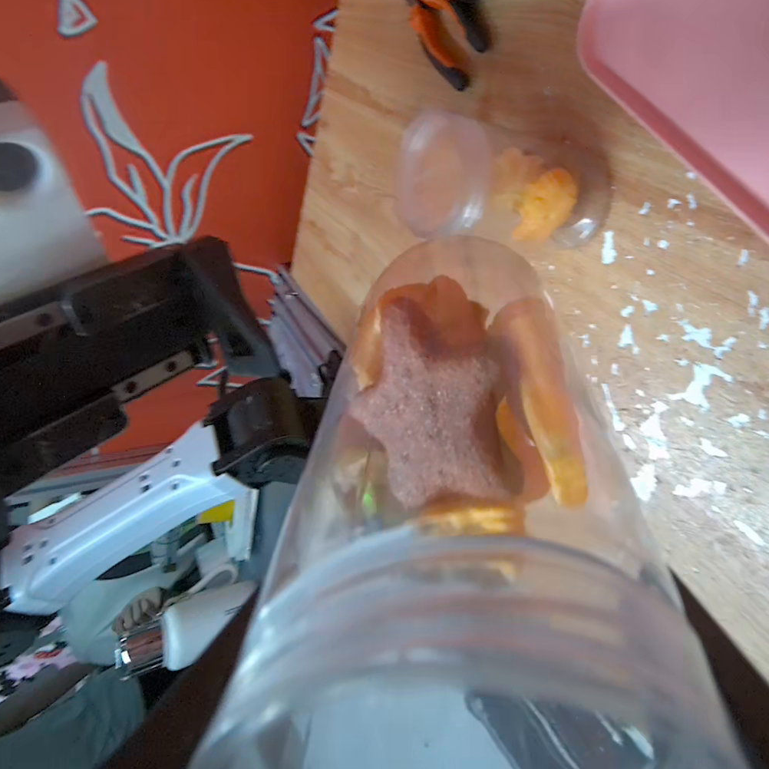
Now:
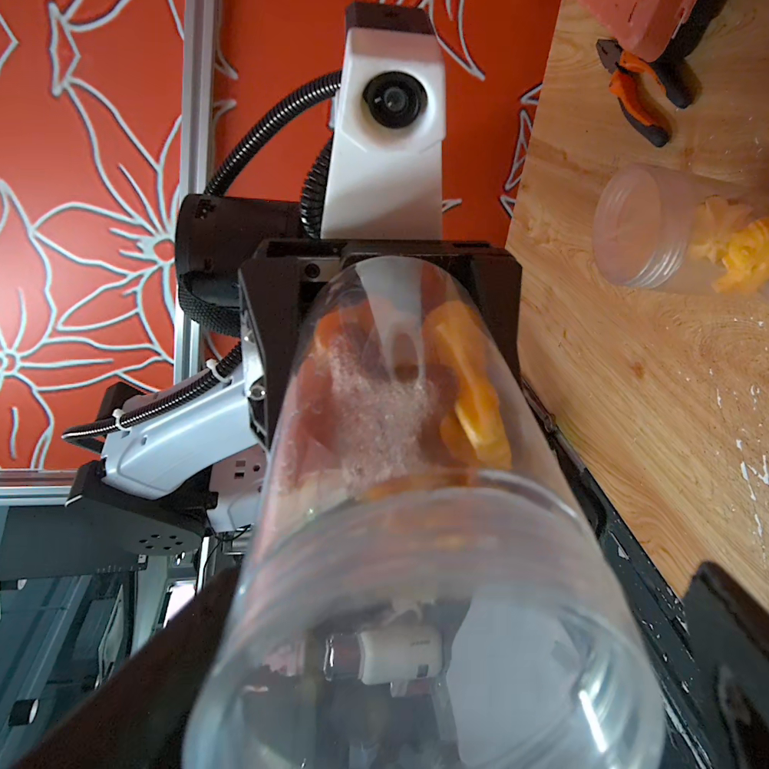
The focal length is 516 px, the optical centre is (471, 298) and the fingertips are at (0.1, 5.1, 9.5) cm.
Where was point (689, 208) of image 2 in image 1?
[487, 159]
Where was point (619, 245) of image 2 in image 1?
[420, 197]
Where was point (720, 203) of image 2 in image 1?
[515, 154]
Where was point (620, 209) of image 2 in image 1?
[420, 160]
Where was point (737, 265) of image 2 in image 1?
[531, 214]
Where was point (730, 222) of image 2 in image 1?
[524, 173]
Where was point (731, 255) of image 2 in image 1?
[526, 205]
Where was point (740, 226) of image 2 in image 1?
[534, 177]
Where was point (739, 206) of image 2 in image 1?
[532, 157]
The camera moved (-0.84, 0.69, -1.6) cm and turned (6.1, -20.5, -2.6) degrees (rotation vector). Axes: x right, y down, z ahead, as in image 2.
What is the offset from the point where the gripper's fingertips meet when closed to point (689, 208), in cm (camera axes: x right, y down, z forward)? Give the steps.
Match in image 1: (487, 159)
Lens distortion: small
Without the rotation = (487, 159) rotated by (-6.1, 20.5, 2.6) degrees = (685, 214)
Parallax in y = 214 - 208 = 6 px, too small to triangulate
Depth ≈ 26.2 cm
Right of the camera ≈ 11.1 cm
Down from the camera ≈ -4.3 cm
From the fingertips = (right, down, depth) - fingertips = (11.1, -4.3, 26.2) - (0.1, 5.1, 9.5) = (11.0, -9.4, 16.7) cm
Between the fingers? no
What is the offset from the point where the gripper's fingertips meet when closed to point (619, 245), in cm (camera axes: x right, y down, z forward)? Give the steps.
Match in image 1: (420, 197)
Lens distortion: small
Without the rotation = (420, 197) rotated by (-6.1, 20.5, 2.6) degrees = (611, 253)
Parallax in x = 611 - 619 = -8 px, too small to triangulate
Depth ≈ 29.1 cm
Right of the camera ≈ 8.4 cm
Down from the camera ≈ -2.8 cm
From the fingertips = (right, down, depth) - fingertips = (8.4, -2.8, 29.1) - (0.1, 5.1, 9.5) = (8.3, -7.9, 19.6) cm
Between the fingers? no
